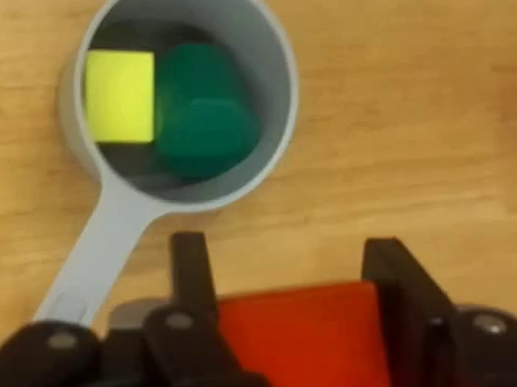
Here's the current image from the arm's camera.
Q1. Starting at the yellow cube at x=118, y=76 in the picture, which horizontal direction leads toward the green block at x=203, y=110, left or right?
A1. Right

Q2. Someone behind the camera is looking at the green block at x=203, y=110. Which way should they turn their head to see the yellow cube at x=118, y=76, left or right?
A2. Left

